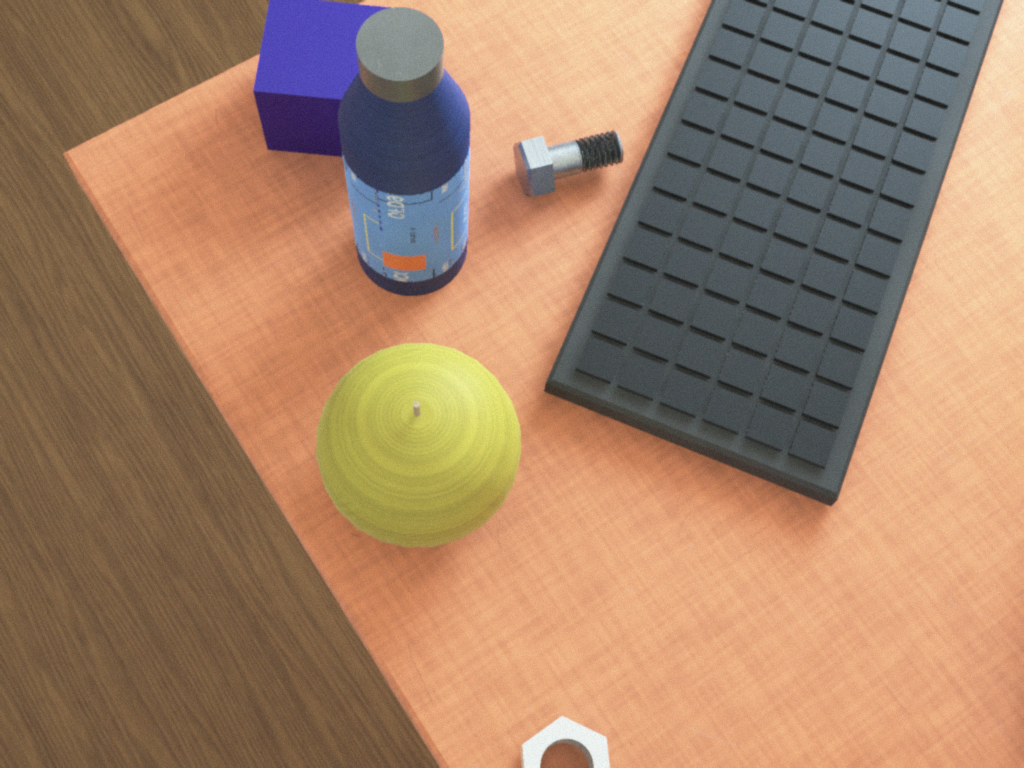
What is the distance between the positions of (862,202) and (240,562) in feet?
2.601

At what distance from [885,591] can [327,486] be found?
0.232 meters

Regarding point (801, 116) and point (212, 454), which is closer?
point (801, 116)

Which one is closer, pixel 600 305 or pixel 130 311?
pixel 600 305

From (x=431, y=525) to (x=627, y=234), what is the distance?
17.0cm

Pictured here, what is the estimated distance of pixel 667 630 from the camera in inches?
21.10

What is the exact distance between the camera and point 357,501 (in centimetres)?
49.3

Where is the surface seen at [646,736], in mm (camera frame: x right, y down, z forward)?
(53, 138, 521)

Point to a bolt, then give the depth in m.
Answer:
[563, 159], 0.590 m

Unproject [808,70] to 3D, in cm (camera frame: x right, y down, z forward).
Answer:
(13.8, -14.6, 61.5)

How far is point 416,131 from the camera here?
0.472 meters

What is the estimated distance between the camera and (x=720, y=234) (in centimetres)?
58.6

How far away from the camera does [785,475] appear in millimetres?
548

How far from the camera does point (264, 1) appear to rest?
1448 millimetres

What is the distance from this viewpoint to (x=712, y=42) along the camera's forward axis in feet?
2.041

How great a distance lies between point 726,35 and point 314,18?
19.1cm

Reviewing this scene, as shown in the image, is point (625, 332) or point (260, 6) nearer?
point (625, 332)

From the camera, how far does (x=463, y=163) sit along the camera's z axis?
1.657 ft
